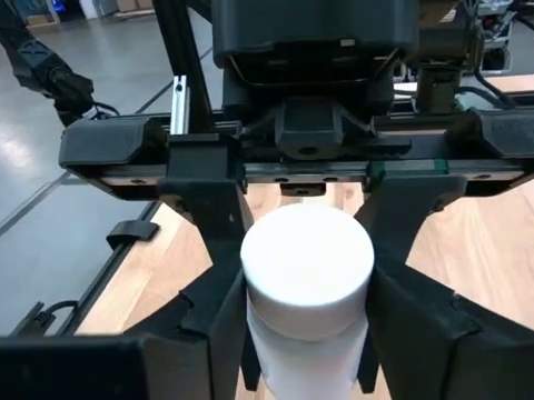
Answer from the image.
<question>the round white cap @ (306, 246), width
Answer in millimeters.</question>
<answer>33 millimeters</answer>
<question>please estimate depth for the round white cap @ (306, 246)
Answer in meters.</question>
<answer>0.098 meters</answer>
